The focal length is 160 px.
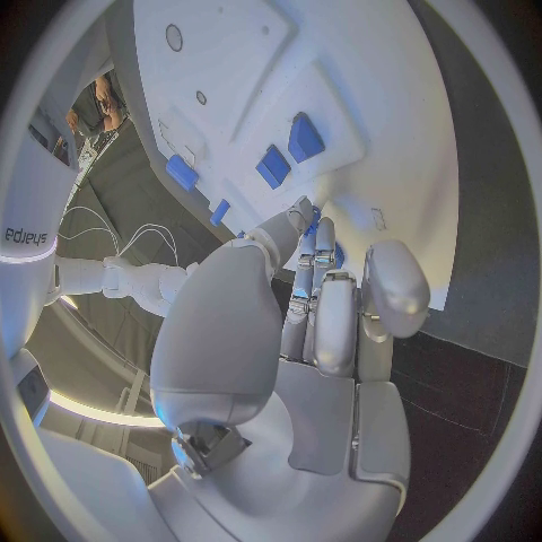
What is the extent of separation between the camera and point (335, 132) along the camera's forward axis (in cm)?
7.0

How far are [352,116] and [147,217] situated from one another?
4.590ft

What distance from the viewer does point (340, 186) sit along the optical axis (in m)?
0.10

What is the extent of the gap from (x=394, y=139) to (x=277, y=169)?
80 millimetres

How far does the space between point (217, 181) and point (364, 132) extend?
219 millimetres

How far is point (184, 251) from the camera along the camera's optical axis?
3.563ft

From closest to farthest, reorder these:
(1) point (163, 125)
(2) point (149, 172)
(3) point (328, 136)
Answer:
(3) point (328, 136), (1) point (163, 125), (2) point (149, 172)

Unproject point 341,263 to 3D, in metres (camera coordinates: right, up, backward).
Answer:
(0.079, 0.008, -0.170)

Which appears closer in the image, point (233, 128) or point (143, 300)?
point (233, 128)

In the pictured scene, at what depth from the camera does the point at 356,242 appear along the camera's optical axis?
0.14 metres

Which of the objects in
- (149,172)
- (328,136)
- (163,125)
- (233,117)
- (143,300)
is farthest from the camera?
(149,172)

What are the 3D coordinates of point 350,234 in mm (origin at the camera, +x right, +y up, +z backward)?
(74, 30, -137)

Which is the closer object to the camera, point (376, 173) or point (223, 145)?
point (376, 173)

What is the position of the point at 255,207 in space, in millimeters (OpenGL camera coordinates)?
(-27, 75, -213)

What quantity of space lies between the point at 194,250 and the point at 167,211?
1.134ft

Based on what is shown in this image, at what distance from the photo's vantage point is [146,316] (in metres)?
1.09

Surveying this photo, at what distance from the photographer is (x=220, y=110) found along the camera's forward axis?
98 millimetres

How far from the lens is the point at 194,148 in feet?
0.49

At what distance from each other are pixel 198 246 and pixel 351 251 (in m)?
1.20

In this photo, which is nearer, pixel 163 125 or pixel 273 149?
pixel 273 149

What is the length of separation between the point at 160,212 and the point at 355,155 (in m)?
1.36

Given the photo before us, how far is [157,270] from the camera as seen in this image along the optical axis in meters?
0.36

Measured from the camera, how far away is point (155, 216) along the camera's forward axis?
3.198 feet
